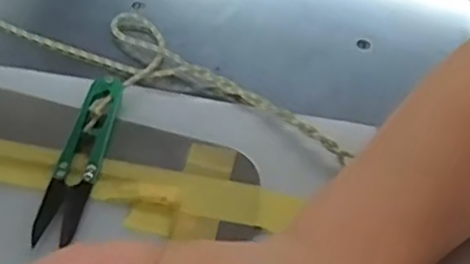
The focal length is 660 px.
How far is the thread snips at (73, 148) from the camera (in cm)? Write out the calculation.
Edges: (99, 79), (32, 248)
Physical size ≈ 9.5 cm
Size in pixels = √((99 - 32)² + (248 - 79)²) = 182 px
Distance = focal length · physical size / size in pixels = 660 · 9.5 / 182 = 34.5 cm
